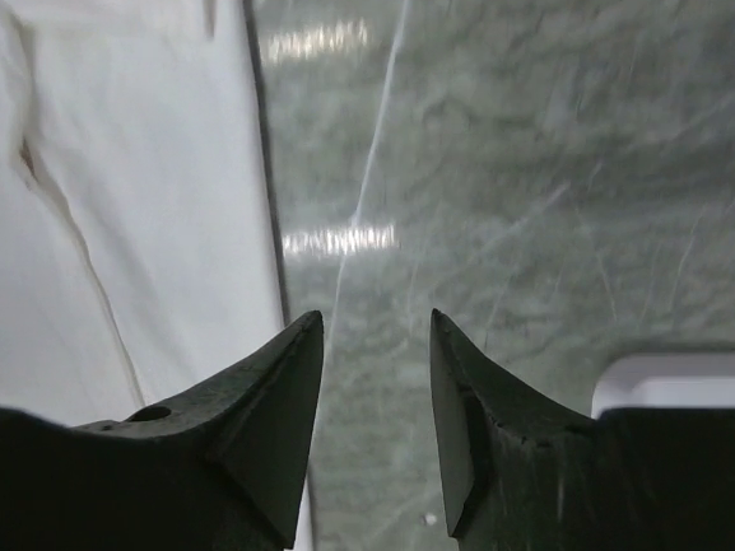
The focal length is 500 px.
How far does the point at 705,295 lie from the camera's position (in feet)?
0.694

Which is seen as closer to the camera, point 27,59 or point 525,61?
point 525,61

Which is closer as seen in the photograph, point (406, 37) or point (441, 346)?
point (441, 346)

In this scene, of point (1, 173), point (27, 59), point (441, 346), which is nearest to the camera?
point (441, 346)

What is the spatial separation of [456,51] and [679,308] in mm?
149

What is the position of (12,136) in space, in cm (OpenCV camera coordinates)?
(-17.4, -6.8, 25.0)

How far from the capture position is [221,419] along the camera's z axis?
0.246 feet

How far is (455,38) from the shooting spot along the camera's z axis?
0.193 metres

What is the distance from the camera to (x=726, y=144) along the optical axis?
18.7cm

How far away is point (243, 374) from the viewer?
98 millimetres

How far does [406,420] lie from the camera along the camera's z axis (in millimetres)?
271

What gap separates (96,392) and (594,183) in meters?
0.298

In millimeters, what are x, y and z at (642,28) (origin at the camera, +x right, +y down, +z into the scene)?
(102, -92, 178)

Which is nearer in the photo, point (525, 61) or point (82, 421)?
point (525, 61)

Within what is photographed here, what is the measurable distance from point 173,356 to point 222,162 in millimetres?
117

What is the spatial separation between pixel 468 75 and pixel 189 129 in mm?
127

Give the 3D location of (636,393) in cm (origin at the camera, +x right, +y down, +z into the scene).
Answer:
(11.9, 5.3, 21.6)

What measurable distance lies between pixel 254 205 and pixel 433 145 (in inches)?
3.49

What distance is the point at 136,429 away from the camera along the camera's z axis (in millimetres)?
67

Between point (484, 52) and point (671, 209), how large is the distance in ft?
0.331

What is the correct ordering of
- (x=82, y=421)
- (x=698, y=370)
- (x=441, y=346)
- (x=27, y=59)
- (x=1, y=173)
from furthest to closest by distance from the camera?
(x=82, y=421)
(x=1, y=173)
(x=27, y=59)
(x=698, y=370)
(x=441, y=346)

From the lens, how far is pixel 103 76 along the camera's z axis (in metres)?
0.228

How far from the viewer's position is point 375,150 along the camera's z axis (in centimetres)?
21.7
